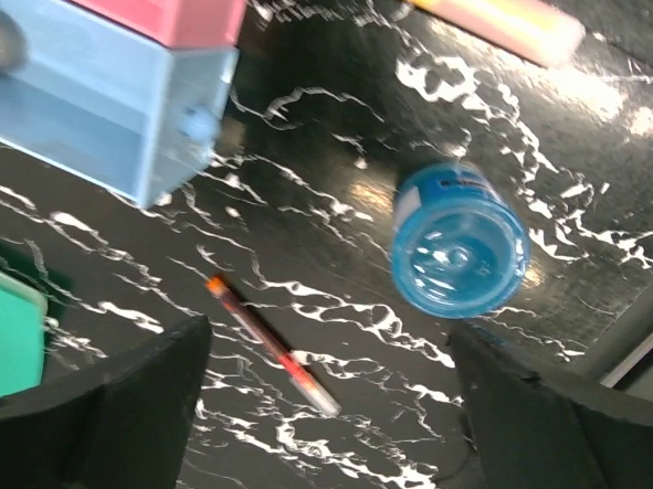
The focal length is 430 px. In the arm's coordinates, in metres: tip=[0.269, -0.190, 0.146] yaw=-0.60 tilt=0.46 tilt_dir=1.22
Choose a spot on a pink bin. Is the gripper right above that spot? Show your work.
Pink bin: at (178, 22)
Where the gripper would land: (360, 211)
Offset right in the picture ≈ -0.073 m
Offset up in the picture ≈ 0.098 m
Picture right, in the arm's axes = (cos(yaw), sin(yaw)) = (cos(-0.60), sin(-0.60)) = (0.825, -0.565)
Picture up, in the arm's axes = (-sin(yaw), cos(yaw)) = (0.565, 0.825)
Move = offset right × picture right + offset up × picture up = -0.073 × (0.825, -0.565) + 0.098 × (0.565, 0.825) = (-0.005, 0.122) m
Goal = tip + move = (0.269, -0.190) + (-0.005, 0.122) = (0.264, -0.068) m
Distance to move = √((-0.005)² + 0.122²) = 0.122 m
Lined up (within 0.02 m)? 0.122 ≥ 0.02, so no
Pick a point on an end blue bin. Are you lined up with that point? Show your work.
End blue bin: at (119, 109)
Where the gripper would land: (360, 211)
Offset right in the picture ≈ -0.149 m
Offset up in the picture ≈ 0.058 m
Picture right, in the arm's axes = (cos(yaw), sin(yaw)) = (cos(-0.60), sin(-0.60)) = (0.825, -0.565)
Picture up, in the arm's axes = (-sin(yaw), cos(yaw)) = (0.565, 0.825)
Move = offset right × picture right + offset up × picture up = -0.149 × (0.825, -0.565) + 0.058 × (0.565, 0.825) = (-0.090, 0.132) m
Goal = tip + move = (0.269, -0.190) + (-0.090, 0.132) = (0.179, -0.058) m
Distance to move = √((-0.090)² + 0.132²) = 0.160 m
Lined up (within 0.02 m)? 0.160 ≥ 0.02, so no
